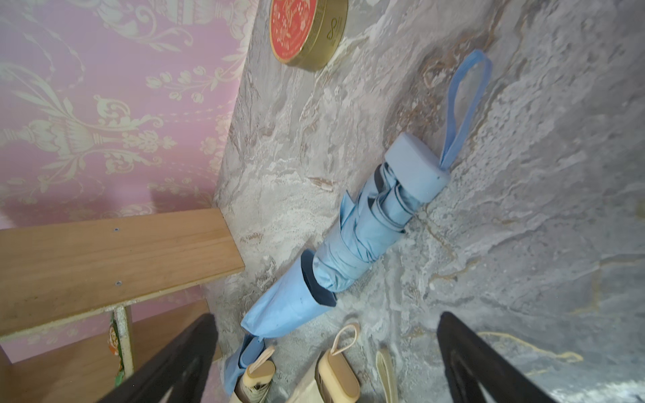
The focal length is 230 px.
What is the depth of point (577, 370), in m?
0.129
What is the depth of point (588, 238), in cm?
12.2
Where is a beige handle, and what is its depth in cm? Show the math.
Location: (267, 353)
Endpoints: (248, 372), (274, 346)
Size in the image = sqrt((274 - 248)^2 + (372 - 346)^2) = 37 px
Actual size ≈ 6.2 cm
Depth = focal length * actual size / size in the image = 230 * 6.2 / 37 = 38.5 cm
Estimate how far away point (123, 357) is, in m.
0.443
